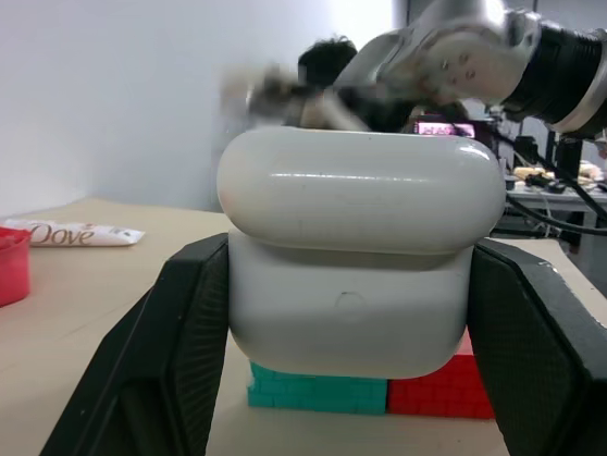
<question>What's the distance from my viewpoint to the white case at pixel (x=348, y=258) (cm)? No need to be exact. Number only.</question>
<answer>8</answer>
<question>Depth of the spot at pixel (x=272, y=263) from the viewer (cm)? No need to be exact. Number only.</question>
<answer>8</answer>
<question>what is distance between the spot at pixel (x=237, y=414) and the white case at pixel (x=348, y=258)
Report lengths in cm. No need to be exact. Number only.</question>
<answer>16</answer>
<question>What's the z-distance of the spot at pixel (x=543, y=276) from the camera (cm)? No need to be exact. Number only.</question>
<answer>7</answer>
<question>Depth of the spot at pixel (x=371, y=145) from the viewer (cm)? No need to be exact. Number only.</question>
<answer>8</answer>
<question>Work out how far the spot at pixel (x=380, y=143) is from the spot at pixel (x=522, y=78). Report lengths in cm. No need to be exact. Number only.</question>
<answer>21</answer>
<question>depth of the spot at pixel (x=543, y=284)
Report lengths in cm. No need to be exact. Number only.</question>
<answer>7</answer>
<question>Can you tell how far the spot at pixel (x=237, y=414) is from the camera (cm)? No need to be exact. Number only.</question>
<answer>21</answer>
